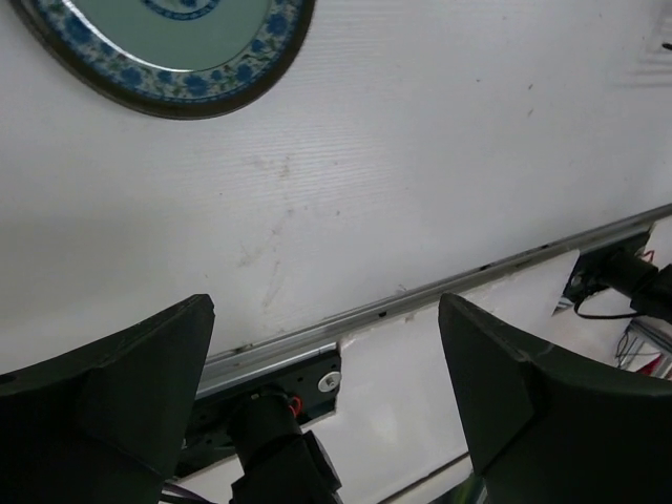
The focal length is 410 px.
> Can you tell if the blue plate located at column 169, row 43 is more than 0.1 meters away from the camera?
Yep.
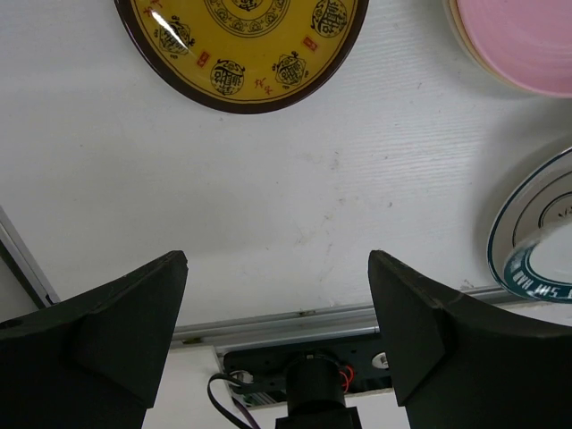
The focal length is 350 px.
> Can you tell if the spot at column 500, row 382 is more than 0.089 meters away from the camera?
Nope.
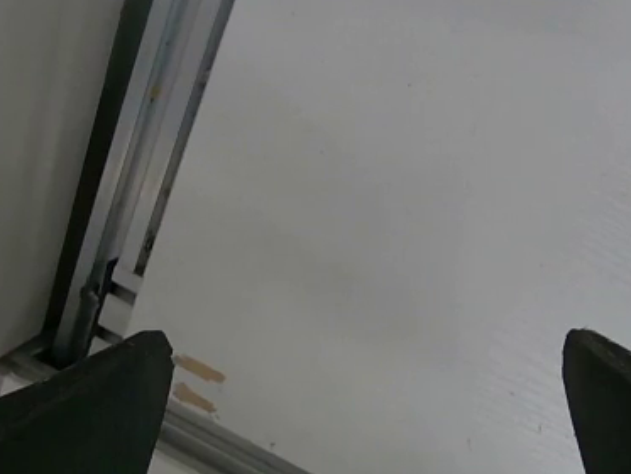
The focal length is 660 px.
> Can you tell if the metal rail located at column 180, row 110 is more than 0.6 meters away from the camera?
Nope.
